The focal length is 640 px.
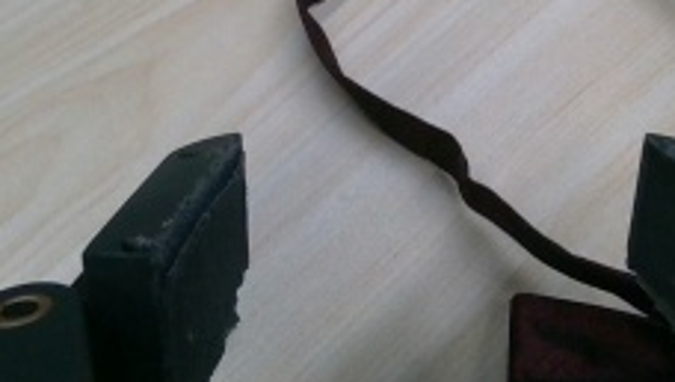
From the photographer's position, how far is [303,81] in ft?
0.562

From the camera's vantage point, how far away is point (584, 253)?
14.7cm

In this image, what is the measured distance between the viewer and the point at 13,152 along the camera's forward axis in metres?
0.171

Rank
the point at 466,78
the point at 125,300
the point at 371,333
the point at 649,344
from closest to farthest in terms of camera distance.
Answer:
1. the point at 125,300
2. the point at 649,344
3. the point at 371,333
4. the point at 466,78

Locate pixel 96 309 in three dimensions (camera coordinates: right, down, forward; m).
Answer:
(-0.025, 0.012, 0.071)

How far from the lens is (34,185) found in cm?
16.6

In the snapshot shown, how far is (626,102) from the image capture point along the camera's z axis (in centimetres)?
16.1

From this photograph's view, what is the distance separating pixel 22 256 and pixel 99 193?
2.2cm

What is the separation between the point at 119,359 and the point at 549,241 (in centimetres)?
10.1

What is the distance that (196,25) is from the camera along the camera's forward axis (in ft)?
0.597

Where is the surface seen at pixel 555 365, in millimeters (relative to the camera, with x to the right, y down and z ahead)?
(45, 36, 131)

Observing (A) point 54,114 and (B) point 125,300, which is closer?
(B) point 125,300

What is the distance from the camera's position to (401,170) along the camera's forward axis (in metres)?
0.159

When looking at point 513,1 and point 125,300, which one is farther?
point 513,1

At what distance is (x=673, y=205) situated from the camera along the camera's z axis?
0.285 ft

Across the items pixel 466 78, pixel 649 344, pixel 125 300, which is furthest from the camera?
pixel 466 78

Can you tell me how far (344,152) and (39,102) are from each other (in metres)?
0.084

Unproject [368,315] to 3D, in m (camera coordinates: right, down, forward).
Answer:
(0.007, 0.027, 0.146)

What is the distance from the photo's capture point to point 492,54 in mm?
170

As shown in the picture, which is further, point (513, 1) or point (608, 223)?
point (513, 1)

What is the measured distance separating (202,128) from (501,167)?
0.252 feet

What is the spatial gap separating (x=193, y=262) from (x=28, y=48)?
13.6cm
